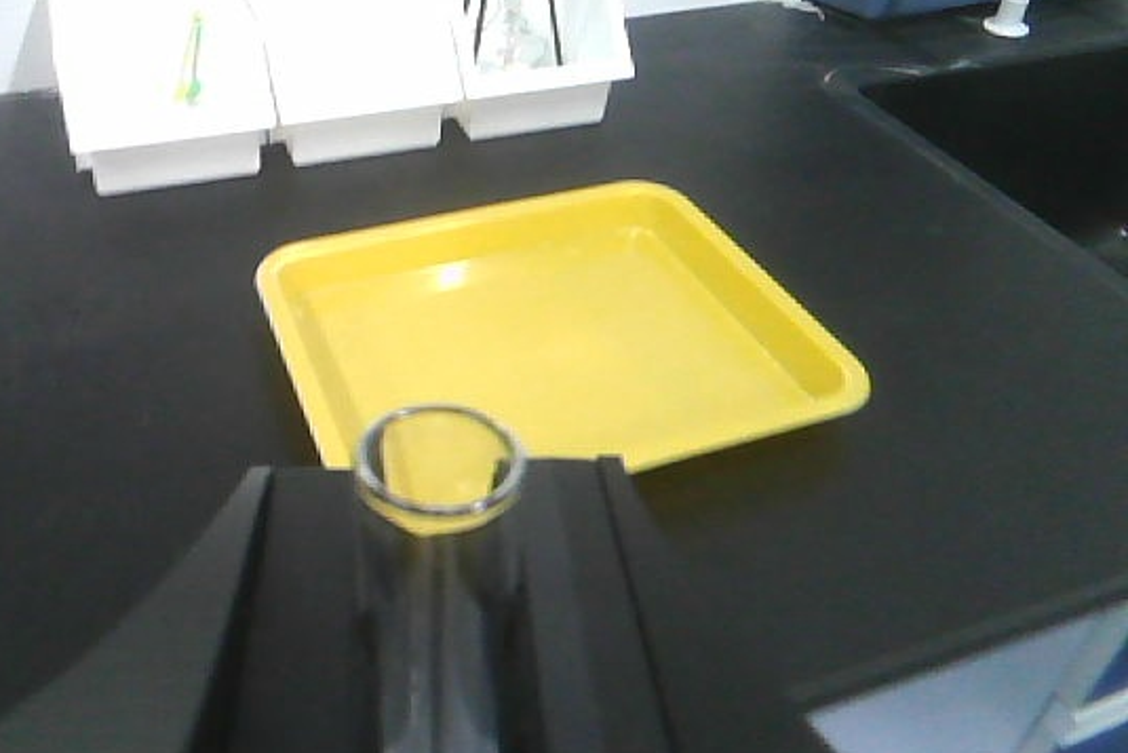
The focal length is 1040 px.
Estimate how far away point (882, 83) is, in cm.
102.1
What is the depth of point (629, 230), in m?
0.80
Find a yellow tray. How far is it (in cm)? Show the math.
Pixel: (595, 315)
Opposite edges: (295, 386), (789, 296)
Apparent span = sqrt((789 - 295)**2 + (386 - 296)**2) = 502 px
True span ~ 33.1 cm
Depth = focal length * true span / apparent span = 1040 * 33.1 / 502 = 68.6 cm
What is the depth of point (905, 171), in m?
0.89
